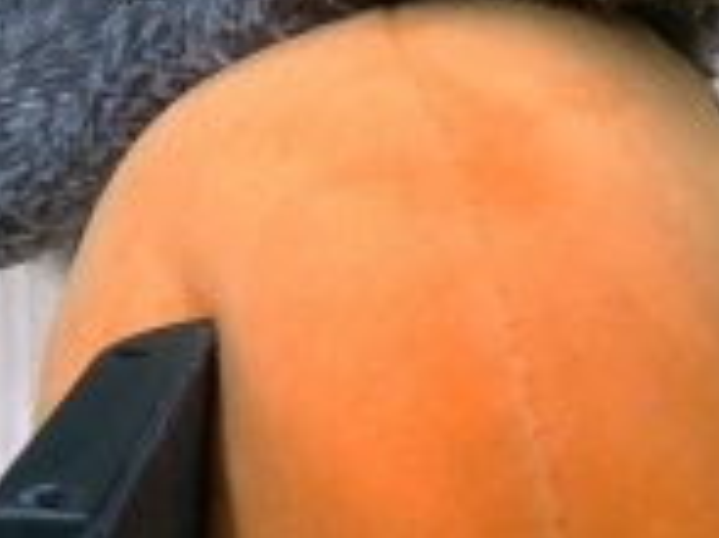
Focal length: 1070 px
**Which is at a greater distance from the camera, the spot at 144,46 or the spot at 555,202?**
The spot at 144,46.

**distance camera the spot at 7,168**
0.155 meters.

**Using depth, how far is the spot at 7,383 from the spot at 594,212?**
0.169 meters.

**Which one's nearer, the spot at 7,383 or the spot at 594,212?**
The spot at 594,212.

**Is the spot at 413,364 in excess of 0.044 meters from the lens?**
Yep.

